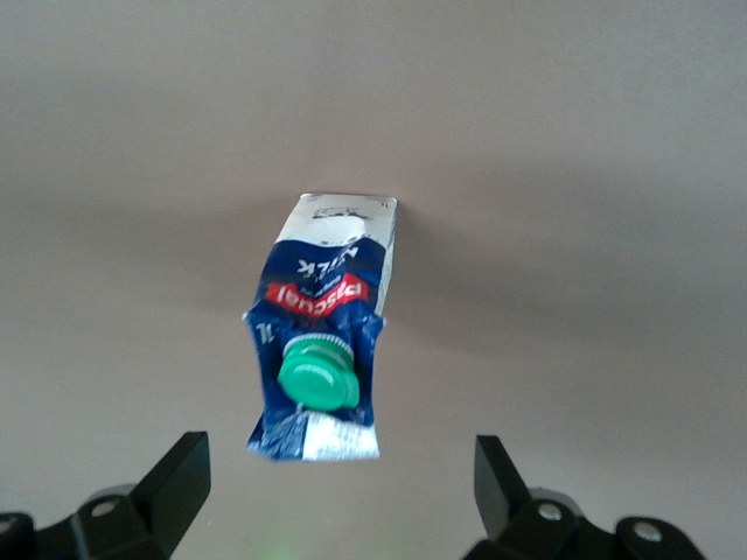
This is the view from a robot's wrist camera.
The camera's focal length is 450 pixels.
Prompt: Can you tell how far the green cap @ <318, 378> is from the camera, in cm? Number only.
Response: 19.0

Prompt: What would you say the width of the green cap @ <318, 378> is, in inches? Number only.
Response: 1.3

